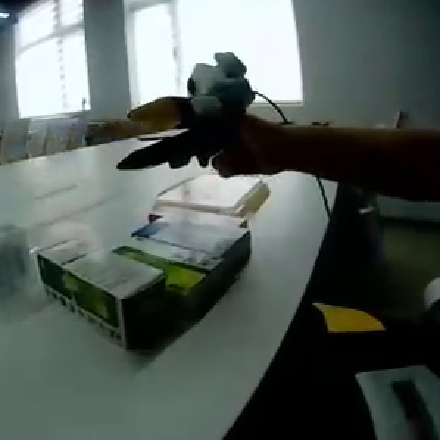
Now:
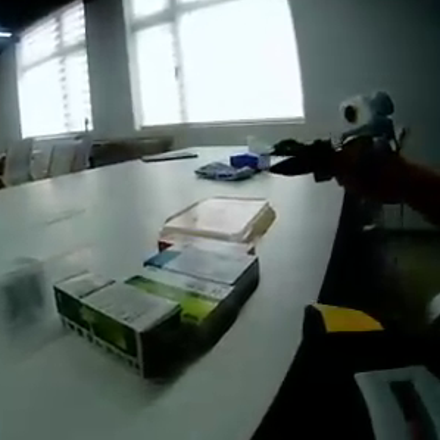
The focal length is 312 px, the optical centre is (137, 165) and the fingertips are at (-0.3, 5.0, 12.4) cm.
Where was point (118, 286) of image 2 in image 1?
[102, 254]
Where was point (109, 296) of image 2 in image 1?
[92, 263]
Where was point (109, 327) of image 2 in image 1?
[91, 295]
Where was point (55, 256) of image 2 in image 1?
[38, 225]
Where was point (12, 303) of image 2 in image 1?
out of view
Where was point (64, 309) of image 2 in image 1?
[47, 278]
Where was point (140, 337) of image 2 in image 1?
[121, 305]
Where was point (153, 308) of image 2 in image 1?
[136, 276]
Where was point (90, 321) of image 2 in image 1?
[73, 290]
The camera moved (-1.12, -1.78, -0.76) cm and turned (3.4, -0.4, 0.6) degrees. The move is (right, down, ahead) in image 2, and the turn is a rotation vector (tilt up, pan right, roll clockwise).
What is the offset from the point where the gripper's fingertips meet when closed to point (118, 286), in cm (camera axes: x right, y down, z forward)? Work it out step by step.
Same point in image 1: (102, 254)
Lens distortion: small
Corrected for the turn = (102, 254) rotated by (-3.4, 0.4, -0.6) degrees = (105, 275)
Shift in x = 105 - 118 = -13 px
Pixels from centre = 105 - 137 = -32 px
Depth = (focal length · move right - pixels from centre · move ahead) / shift = (312 · (-1.12) - (-32) · (-0.76)) / (-13) = (-349.44 - 24.32) / (-13) = -373.76 / (-13) = 28.8 cm
Right of the camera ≈ -1.9 cm
Down from the camera ≈ 11.8 cm
Offset = (right, down, depth) - fingertips = (-1.9, 11.8, 28.8) - (-0.3, 5.0, 12.4) = (-1.6, 6.8, 16.4) cm
Would the fingertips close on that exact spot? no
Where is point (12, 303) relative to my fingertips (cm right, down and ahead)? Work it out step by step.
Same point in image 1: out of view, so can't triangulate
Depth ≈ 28.5 cm
Right of the camera ≈ -13.2 cm
Down from the camera ≈ 14.6 cm
Offset = (right, down, depth) - fingertips = (-13.2, 14.6, 28.5) - (-0.3, 5.0, 12.4) = (-12.9, 9.6, 16.1) cm
Would the fingertips close on that exact spot? no
